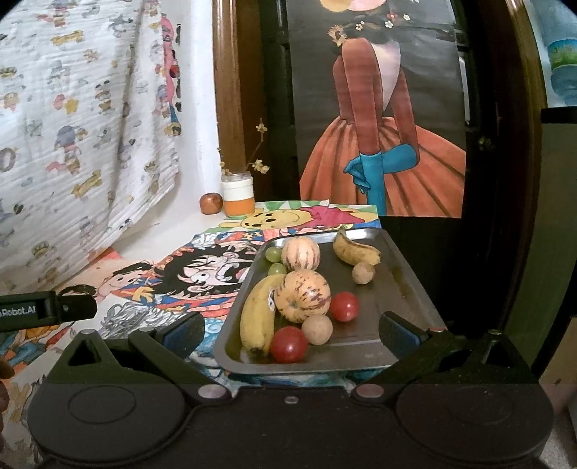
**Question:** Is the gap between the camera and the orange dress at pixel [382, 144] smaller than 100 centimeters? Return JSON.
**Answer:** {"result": true}

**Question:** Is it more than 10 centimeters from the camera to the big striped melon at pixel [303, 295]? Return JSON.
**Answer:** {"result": true}

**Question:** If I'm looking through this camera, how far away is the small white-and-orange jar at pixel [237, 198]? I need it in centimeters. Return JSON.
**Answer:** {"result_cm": 66.7}

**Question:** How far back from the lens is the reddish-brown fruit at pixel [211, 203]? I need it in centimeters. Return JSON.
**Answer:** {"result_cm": 72.2}

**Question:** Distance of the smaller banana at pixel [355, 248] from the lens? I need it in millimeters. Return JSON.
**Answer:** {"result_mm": 351}

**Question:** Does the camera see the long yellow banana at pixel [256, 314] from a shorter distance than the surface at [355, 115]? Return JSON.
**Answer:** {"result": true}

